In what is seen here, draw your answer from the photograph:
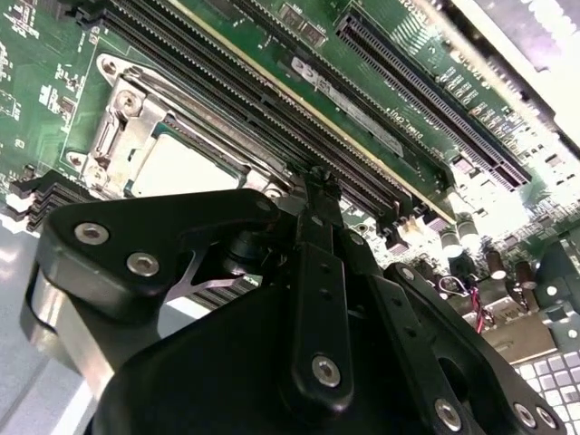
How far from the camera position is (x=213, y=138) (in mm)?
146

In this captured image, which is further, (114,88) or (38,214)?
(38,214)

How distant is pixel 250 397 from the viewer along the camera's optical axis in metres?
0.060

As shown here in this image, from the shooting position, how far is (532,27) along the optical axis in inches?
1.90

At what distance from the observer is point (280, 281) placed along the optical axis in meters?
0.095

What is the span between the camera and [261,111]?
136 millimetres

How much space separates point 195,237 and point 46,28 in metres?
0.107

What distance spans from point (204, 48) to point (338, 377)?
0.366ft

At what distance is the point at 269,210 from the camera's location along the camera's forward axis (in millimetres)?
116

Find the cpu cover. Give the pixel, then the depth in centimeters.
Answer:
[116,117], 14.4 centimeters

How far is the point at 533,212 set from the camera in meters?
0.149

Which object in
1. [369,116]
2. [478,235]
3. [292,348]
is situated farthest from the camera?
[478,235]

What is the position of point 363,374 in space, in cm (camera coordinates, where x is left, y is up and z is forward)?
(-1.6, -3.3, 7.4)

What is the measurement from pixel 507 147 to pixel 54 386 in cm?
22.4

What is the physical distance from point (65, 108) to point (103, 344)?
0.126 meters

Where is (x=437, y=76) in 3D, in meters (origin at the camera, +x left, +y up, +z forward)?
(-0.050, 0.047, 0.119)

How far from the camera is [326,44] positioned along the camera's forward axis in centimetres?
11.9

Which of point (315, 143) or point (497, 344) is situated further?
point (497, 344)
